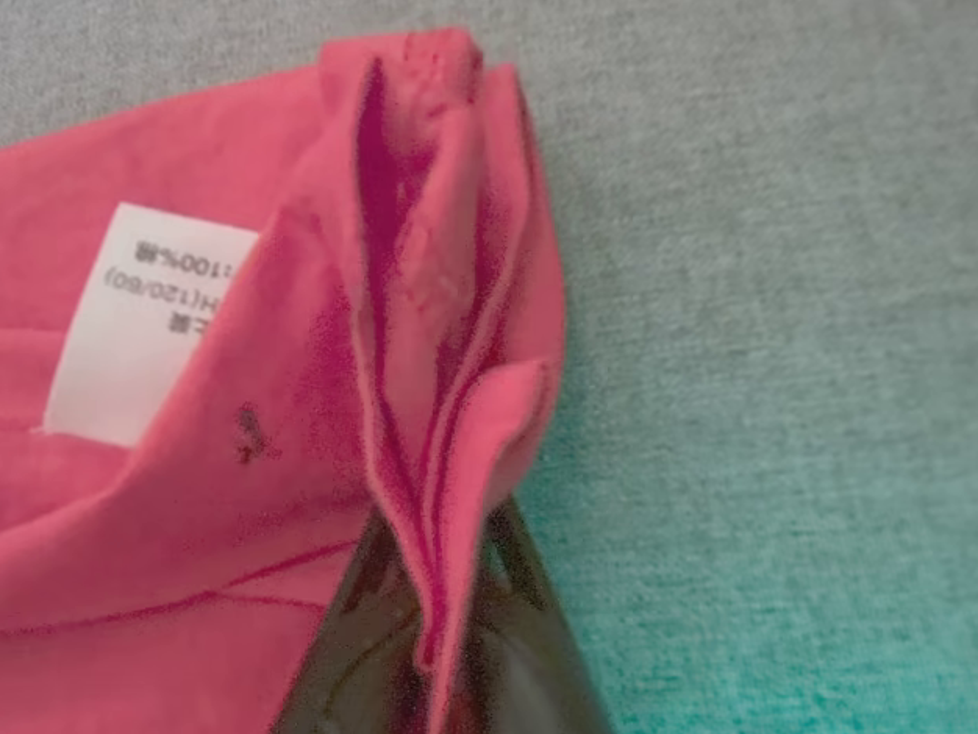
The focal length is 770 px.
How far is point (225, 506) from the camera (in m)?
0.09
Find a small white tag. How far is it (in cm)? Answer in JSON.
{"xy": [172, 258], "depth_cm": 9.8}
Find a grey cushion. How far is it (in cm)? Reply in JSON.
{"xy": [977, 66], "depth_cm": 10.1}
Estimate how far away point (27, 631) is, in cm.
10.0
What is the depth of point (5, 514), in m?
0.10
